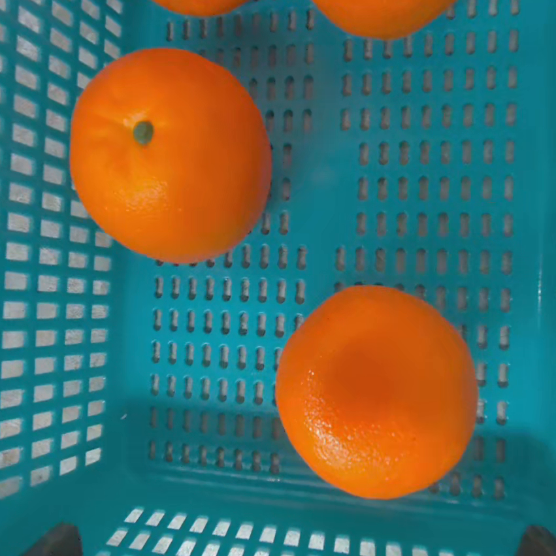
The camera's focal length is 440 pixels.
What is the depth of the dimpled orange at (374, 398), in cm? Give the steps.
Actual size ≈ 6.8 cm
Edges: (308, 465), (449, 323)
Size in pixels = √((449 − 308)² + (465 − 323)²) = 200 px
Distance from the camera = focal length × actual size / size in pixels = 440 × 6.8 / 200 = 15.0 cm
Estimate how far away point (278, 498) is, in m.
0.209
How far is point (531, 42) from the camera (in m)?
0.195
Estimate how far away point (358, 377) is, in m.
0.146
